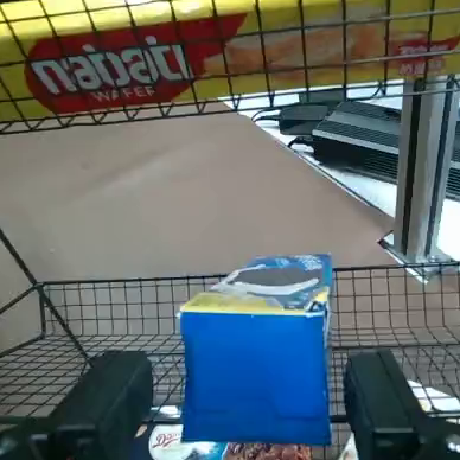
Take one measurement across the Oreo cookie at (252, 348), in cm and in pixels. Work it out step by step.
Real size ≈ 5.4 cm
Opposite edges: (184, 348), (326, 349)
Size in the image = √((326 - 184)² + (349 - 348)²) = 142 px
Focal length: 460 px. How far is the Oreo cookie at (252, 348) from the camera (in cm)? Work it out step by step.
Distance from the camera = focal length · real size / size in the image = 460 · 5.4 / 142 = 17.5 cm
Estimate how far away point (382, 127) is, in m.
0.698
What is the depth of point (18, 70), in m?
0.153
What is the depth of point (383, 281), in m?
0.546
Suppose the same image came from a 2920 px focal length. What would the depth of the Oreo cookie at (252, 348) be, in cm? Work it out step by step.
Distance from the camera = focal length · real size / size in the image = 2920 · 5.4 / 142 = 111.0 cm
